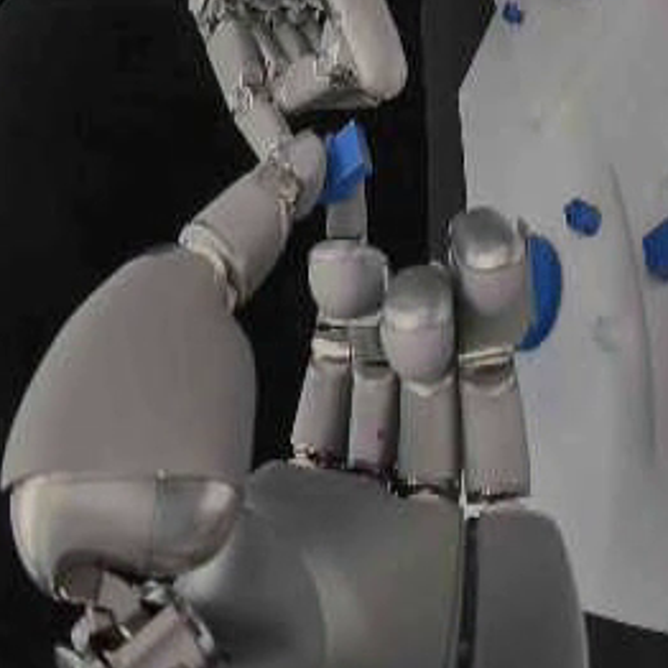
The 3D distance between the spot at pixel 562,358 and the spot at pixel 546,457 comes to 4.6 centimetres.
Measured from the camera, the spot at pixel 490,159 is 28.5 centimetres away.
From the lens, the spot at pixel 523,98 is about 22.3 centimetres away.
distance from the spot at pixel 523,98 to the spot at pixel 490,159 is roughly 6.5 centimetres
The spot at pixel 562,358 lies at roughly 17.7 centimetres from the camera.
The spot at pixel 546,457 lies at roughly 17.8 centimetres from the camera.
